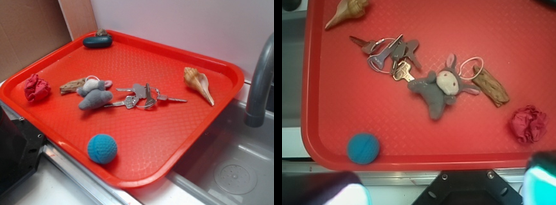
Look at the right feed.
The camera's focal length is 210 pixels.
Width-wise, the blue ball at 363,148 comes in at 42mm.
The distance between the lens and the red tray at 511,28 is 314mm.
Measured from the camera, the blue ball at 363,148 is 274mm away.
